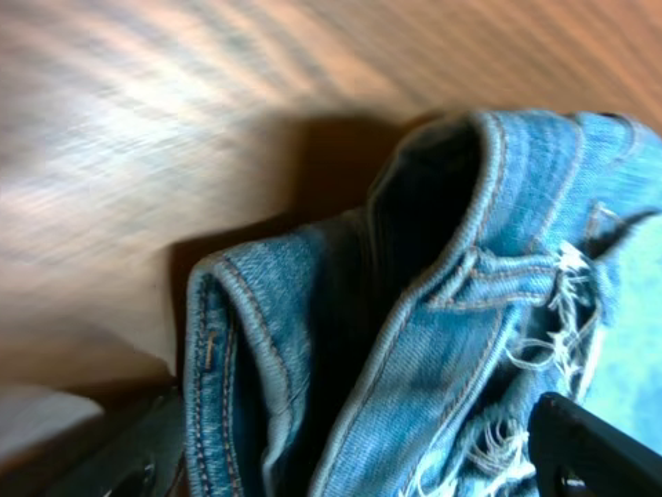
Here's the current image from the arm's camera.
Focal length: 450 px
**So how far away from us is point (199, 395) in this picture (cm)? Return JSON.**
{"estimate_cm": 9}

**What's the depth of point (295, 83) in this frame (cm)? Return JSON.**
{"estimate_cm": 10}

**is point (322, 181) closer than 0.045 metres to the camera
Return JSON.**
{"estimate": false}

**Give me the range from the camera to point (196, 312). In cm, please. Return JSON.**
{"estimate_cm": 9}

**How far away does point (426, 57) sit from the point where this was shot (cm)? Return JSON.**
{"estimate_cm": 12}

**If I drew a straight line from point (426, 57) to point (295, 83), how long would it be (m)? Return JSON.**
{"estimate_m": 0.04}

